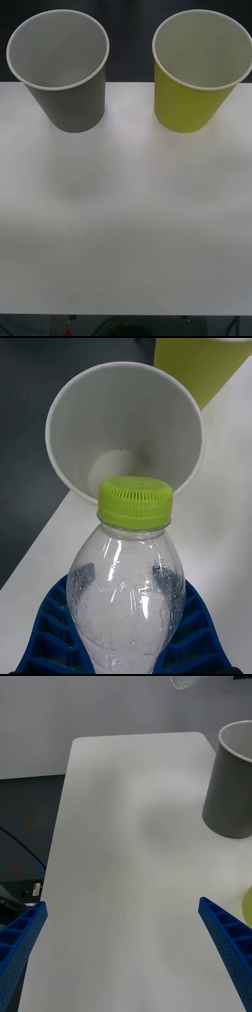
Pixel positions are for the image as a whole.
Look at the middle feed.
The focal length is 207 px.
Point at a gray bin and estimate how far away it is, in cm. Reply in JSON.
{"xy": [126, 427], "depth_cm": 41.9}
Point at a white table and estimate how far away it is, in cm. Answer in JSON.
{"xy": [232, 511], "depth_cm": 49.5}
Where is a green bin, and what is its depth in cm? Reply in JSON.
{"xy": [199, 363], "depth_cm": 34.8}
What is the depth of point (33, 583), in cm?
44.7
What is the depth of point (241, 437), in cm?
52.8
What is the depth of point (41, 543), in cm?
46.1
